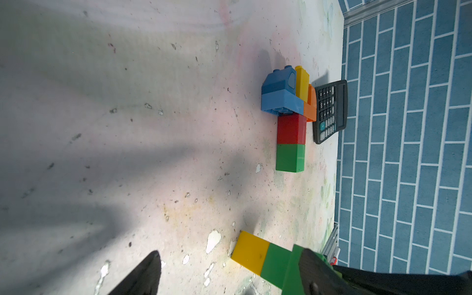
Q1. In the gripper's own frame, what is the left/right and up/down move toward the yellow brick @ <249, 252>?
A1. right: 0.021m, down: 0.076m

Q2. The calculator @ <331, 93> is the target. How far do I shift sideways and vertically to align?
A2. right: 0.240m, up: 0.039m

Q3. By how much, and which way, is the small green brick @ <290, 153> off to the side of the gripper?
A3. right: 0.087m

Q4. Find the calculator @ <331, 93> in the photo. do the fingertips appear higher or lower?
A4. lower

